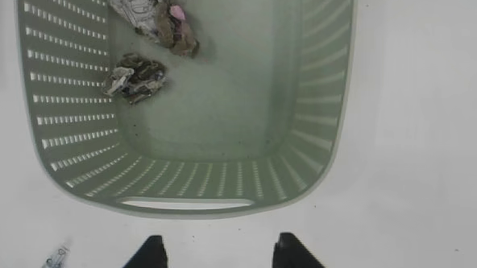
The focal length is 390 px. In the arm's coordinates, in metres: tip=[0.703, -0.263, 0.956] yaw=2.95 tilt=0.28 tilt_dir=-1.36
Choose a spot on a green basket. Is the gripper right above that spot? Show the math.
Green basket: pixel (238, 138)
Spot straight below the gripper: (236, 164)
Error right in the picture: about 0.000 m
Error up in the picture: about 0.015 m
Picture right, in the arm's axes = (cos(yaw), sin(yaw)) = (cos(2.95), sin(2.95)) = (-0.982, 0.190)
Picture up, in the arm's axes = (-sin(yaw), cos(yaw)) = (-0.190, -0.982)
Move = error right * picture right + error up * picture up = 0.000 * (-0.982, 0.190) + 0.015 * (-0.190, -0.982) = (-0.003, -0.015) m
New position = tip + move = (0.703, -0.263) + (-0.003, -0.015) = (0.700, -0.278) m
Distance to move = sqrt((-0.003)^2 + (-0.015)^2) = 0.015 m
Lined up (within 0.02 m)? 0.015 < 0.02, so yes
